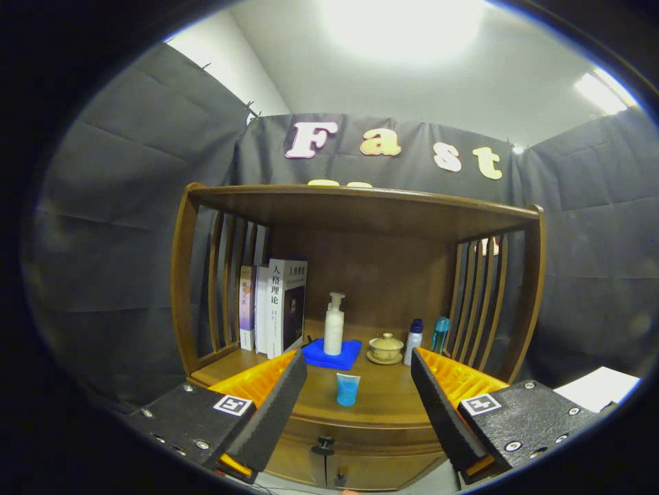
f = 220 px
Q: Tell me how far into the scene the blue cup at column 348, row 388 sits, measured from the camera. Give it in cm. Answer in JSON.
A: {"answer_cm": 29.5}
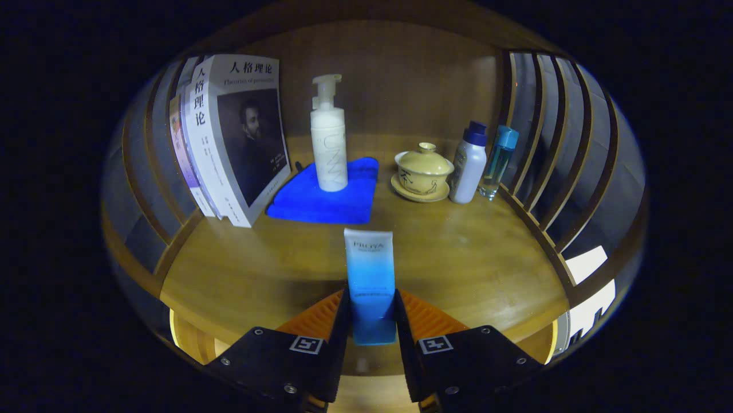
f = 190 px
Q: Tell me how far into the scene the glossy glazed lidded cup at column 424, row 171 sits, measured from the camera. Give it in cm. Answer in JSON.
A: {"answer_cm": 21.4}
